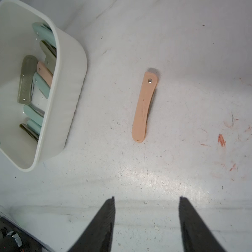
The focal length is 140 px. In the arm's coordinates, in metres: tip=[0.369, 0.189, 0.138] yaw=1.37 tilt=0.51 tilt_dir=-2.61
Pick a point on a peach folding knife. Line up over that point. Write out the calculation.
Peach folding knife: pixel (144, 106)
Going straight down, the gripper lands at: (175, 155)
Error right in the picture: about -0.046 m
Error up in the picture: about 0.065 m
Picture right, in the arm's axes = (cos(yaw), sin(yaw)) = (cos(1.37), sin(1.37)) = (0.199, 0.980)
Picture up, in the arm's axes = (-sin(yaw), cos(yaw)) = (-0.980, 0.199)
Move = error right * picture right + error up * picture up = -0.046 * (0.199, 0.980) + 0.065 * (-0.980, 0.199) = (-0.073, -0.032) m
Goal = tip + move = (0.369, 0.189) + (-0.073, -0.032) = (0.296, 0.157) m
Distance to move = sqrt((-0.073)^2 + (-0.032)^2) = 0.080 m
Lined up before moving (within 0.02 m)? 0.080 >= 0.02, so no
